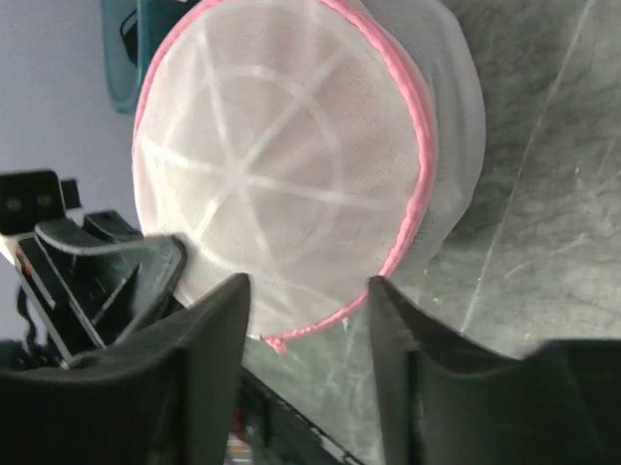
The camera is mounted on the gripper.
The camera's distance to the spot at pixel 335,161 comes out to 17.7 centimeters.
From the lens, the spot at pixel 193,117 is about 19.5 centimeters away.
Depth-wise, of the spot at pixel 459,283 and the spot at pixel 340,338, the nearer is the spot at pixel 459,283.
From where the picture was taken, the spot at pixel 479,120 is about 21.9 centimeters away.
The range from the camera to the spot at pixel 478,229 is 22.8 centimeters.
